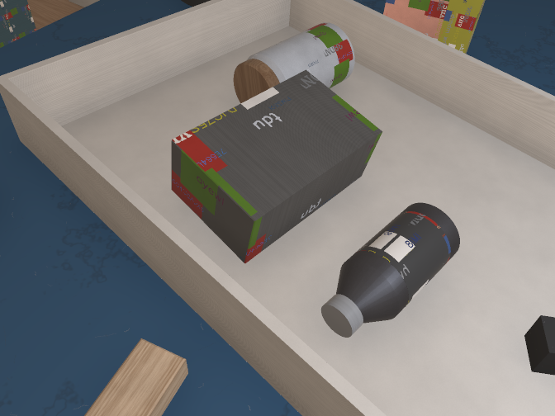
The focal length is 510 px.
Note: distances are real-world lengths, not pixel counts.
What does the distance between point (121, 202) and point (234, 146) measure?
0.100 meters

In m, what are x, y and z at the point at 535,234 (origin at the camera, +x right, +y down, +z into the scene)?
(0.249, 0.026, 0.479)

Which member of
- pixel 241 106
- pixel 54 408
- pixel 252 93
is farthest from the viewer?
pixel 252 93

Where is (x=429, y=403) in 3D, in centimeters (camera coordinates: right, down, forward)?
(11.0, 14.1, 36.3)

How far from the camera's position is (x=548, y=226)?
487 mm

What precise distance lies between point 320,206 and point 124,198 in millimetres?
186

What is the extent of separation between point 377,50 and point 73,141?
39.0 cm

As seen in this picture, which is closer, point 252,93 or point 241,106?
point 241,106

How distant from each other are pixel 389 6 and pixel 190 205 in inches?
17.10

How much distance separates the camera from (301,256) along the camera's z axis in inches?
17.69

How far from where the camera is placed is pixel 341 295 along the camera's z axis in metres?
0.374

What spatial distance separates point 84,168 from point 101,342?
0.462 feet

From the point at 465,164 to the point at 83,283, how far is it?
397mm

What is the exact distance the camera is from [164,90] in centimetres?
60.8

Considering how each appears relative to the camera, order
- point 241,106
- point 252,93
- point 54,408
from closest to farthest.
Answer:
point 54,408 → point 241,106 → point 252,93

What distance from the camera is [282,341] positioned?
0.315 metres

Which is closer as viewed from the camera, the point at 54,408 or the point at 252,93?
the point at 54,408

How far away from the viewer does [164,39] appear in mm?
587

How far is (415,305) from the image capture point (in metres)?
0.419

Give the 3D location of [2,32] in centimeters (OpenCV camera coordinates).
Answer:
(-73.6, -47.0, 139.9)

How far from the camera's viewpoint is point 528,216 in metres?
0.495

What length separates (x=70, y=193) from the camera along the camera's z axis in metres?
0.492
